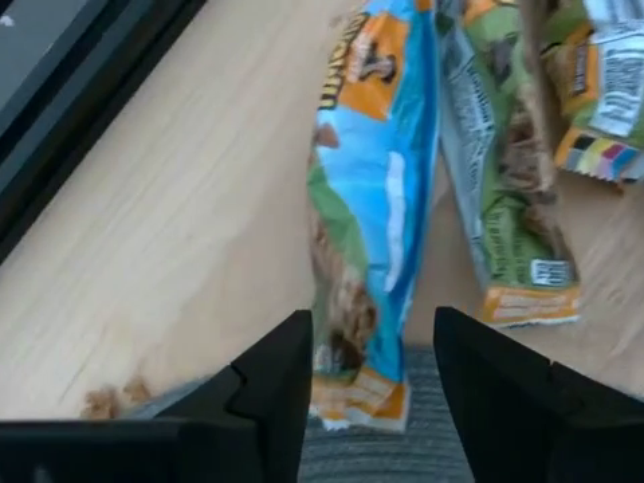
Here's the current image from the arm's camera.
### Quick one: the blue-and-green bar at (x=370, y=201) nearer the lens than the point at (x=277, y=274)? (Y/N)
Y

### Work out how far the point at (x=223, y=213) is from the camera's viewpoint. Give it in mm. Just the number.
163

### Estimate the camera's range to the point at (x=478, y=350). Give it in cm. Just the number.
8.0

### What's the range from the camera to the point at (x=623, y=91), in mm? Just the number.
118

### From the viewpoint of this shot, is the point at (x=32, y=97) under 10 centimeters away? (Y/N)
N

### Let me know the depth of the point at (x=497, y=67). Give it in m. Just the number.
0.124

